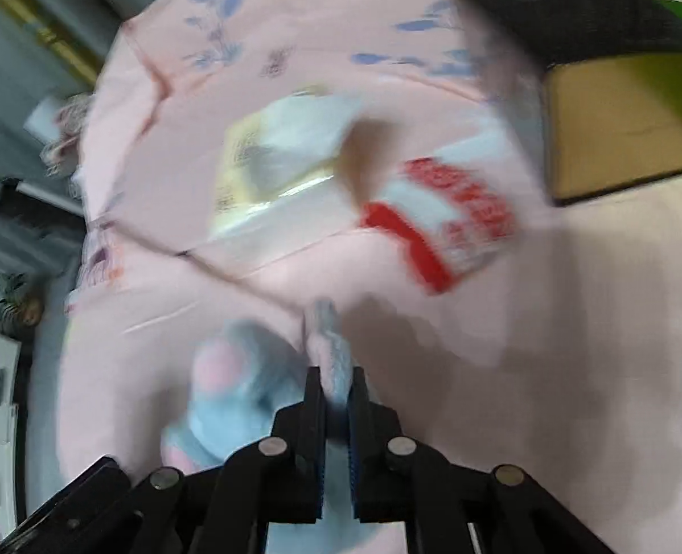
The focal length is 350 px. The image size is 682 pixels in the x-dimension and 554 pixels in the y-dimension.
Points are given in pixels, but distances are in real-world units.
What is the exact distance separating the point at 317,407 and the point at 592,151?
0.157m

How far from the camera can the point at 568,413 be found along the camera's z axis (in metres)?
0.116

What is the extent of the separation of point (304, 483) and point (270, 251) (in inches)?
6.65

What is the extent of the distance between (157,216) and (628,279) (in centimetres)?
41.0

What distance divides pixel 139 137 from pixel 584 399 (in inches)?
27.86

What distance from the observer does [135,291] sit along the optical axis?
0.304 metres

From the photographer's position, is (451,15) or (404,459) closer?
(404,459)

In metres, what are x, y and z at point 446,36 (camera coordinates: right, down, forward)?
(0.104, -0.238, 0.274)

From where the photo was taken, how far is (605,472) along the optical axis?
95mm

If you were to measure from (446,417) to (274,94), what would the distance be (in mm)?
362

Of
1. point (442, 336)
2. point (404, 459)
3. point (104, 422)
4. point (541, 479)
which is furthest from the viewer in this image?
point (104, 422)

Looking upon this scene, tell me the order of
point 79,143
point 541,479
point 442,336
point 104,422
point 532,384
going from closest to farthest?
point 541,479 < point 532,384 < point 442,336 < point 104,422 < point 79,143

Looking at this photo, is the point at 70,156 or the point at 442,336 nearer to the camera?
the point at 442,336

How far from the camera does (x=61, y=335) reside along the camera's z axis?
135.7cm

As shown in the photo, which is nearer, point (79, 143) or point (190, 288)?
point (190, 288)

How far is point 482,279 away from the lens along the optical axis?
0.533ft

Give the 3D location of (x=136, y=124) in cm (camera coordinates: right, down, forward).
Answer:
(-37.7, -28.8, 52.6)

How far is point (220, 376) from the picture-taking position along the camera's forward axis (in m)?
0.118

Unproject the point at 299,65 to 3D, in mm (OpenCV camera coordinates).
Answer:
(-47, -244, 348)

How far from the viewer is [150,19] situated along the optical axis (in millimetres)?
447

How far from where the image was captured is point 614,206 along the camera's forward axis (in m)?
0.141

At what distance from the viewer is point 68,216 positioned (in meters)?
1.053

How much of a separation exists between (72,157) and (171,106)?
30.5cm
